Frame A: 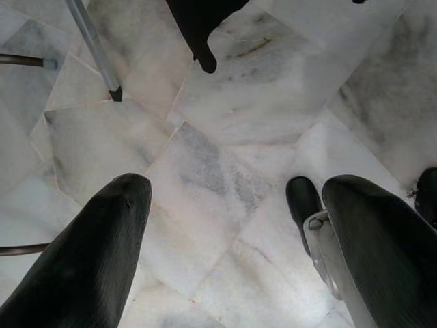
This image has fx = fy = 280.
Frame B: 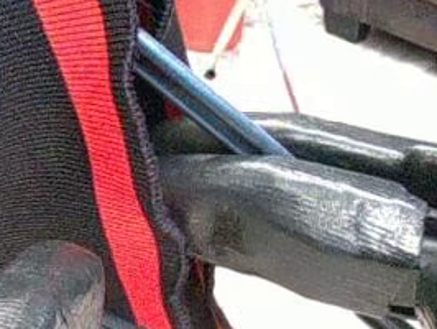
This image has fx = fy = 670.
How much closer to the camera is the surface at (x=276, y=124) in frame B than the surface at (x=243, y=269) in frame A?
50.8 cm
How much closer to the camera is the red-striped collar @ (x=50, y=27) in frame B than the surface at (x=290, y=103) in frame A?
50.6 cm
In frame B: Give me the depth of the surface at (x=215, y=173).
12.9 cm
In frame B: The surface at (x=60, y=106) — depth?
12.7 cm
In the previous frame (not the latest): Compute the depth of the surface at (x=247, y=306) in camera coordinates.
65.1 cm
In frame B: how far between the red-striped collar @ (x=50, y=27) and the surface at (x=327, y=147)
5.9 cm
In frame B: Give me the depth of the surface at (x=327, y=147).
13.8 cm
